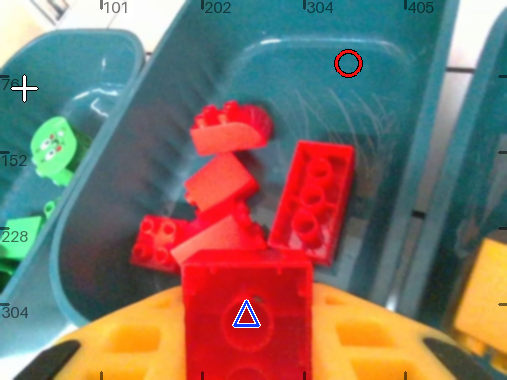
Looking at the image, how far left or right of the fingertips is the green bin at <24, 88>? 19.7 cm left.
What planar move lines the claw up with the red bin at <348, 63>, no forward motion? 7.3 cm right, 4.5 cm up.
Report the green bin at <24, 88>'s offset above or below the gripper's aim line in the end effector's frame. 1.8 cm up.
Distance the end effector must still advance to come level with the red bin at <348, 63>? 17.4 cm.
